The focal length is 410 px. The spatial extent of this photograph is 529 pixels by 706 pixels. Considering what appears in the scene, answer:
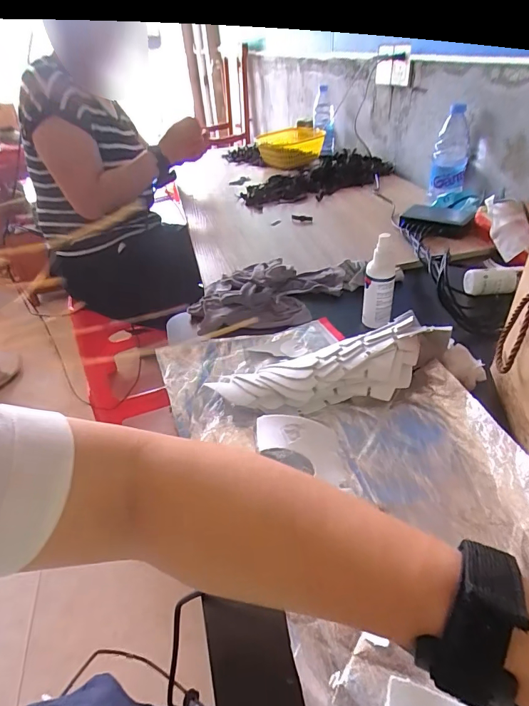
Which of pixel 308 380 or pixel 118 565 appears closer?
pixel 308 380

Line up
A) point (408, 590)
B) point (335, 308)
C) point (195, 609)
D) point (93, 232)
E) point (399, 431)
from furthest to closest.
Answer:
point (93, 232), point (195, 609), point (335, 308), point (399, 431), point (408, 590)

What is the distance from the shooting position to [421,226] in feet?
2.602

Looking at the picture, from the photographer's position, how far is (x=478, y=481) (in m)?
0.385

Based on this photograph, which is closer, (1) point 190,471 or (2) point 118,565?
(1) point 190,471

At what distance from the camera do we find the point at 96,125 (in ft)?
3.353

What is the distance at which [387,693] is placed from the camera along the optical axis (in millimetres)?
261

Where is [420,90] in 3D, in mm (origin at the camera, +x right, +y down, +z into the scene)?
(391, -657, 1037)

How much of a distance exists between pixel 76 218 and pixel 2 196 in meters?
1.328

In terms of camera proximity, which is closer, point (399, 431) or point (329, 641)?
point (329, 641)

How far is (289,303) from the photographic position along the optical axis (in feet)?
2.099

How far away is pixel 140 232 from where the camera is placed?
1149mm

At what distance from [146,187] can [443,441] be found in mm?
1042

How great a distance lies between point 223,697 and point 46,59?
133.3cm

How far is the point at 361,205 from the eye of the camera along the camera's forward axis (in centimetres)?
96.0

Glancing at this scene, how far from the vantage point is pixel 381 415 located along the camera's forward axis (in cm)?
45.8

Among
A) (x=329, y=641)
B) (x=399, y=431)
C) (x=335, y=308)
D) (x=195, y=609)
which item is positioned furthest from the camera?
(x=195, y=609)

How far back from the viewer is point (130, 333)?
1.591 metres

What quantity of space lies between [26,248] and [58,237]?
1.256 metres

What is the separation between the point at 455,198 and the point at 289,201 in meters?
0.387

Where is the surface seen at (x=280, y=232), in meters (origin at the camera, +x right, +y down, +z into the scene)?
(0.034, -0.256, 0.885)

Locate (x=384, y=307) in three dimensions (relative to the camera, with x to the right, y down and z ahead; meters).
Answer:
(0.166, -0.064, 0.574)

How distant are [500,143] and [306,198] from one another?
1.410 ft
